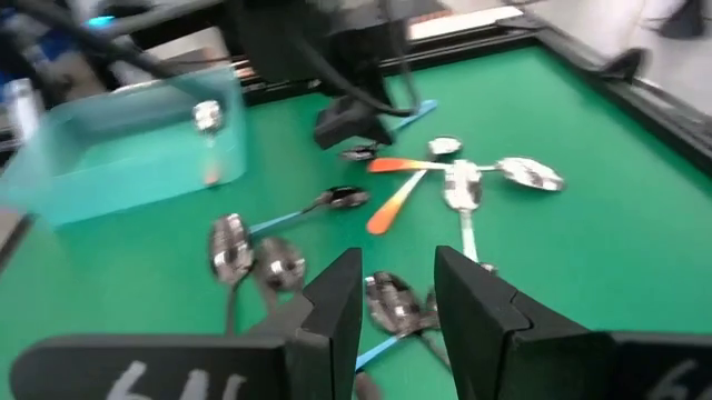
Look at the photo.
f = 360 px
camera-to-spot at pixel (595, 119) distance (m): 0.428
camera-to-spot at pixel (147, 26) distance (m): 0.734
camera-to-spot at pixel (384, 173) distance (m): 0.410
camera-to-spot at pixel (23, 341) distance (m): 0.320
